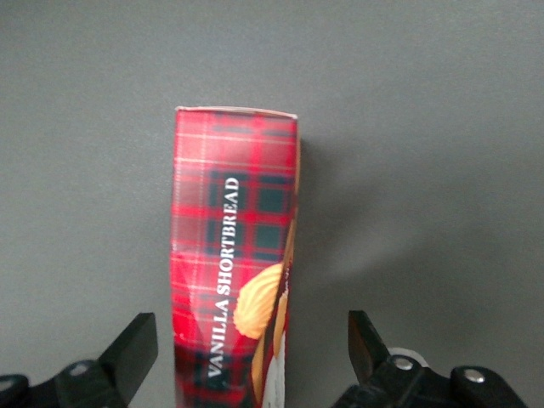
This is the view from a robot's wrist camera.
Is it pixel 269,297 or pixel 101,248 that's farther from the camera? -> Pixel 101,248
Pixel 269,297 and pixel 227,253: distance? -> 20 mm
Has pixel 30,65 got more than 500 mm of space between it and the camera? Yes or no? -> No
Given pixel 227,253 and pixel 447,120, return the one closer to the camera. -> Pixel 227,253
